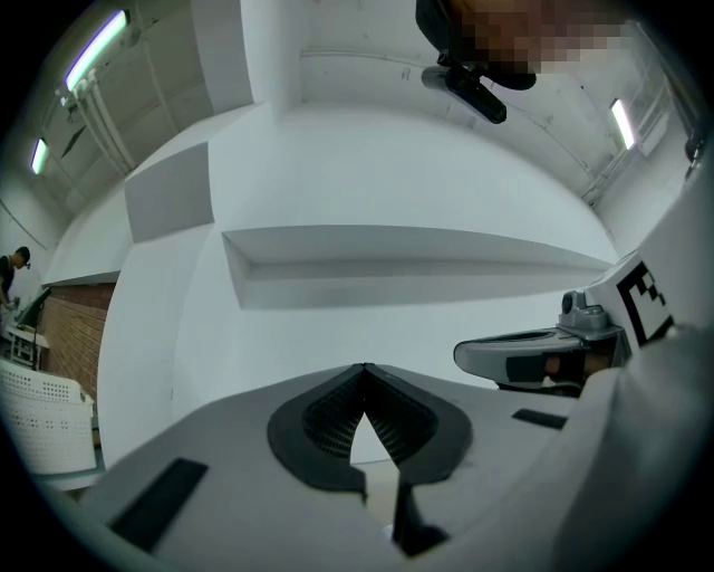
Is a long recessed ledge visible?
yes
